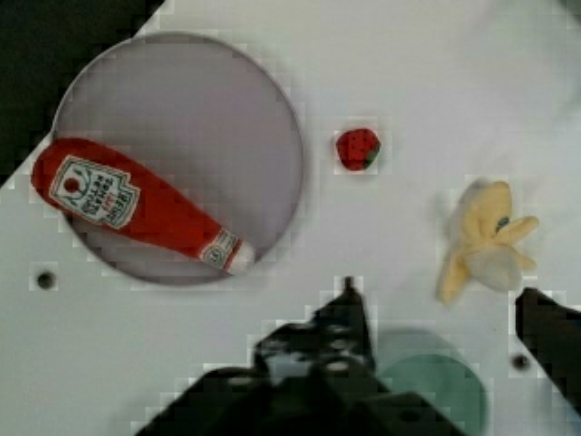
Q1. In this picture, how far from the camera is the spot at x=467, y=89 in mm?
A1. 566 millimeters.

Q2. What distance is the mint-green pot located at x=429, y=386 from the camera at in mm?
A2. 561 millimeters.

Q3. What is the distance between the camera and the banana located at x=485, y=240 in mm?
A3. 552 millimeters.

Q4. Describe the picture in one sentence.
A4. A dark gripper hangs over a white surface holding a soft red ketchup bottle on a greyish plate, a small strawberry, a yellow plush that looks like a peeled banana, and a green round container.

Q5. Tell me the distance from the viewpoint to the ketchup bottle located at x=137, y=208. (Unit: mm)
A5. 527 millimeters.

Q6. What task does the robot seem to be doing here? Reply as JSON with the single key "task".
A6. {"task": "moving toy items around on a white tabletop, though the exact goal isn't clear"}

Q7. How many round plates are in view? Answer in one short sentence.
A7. There is one round plate.

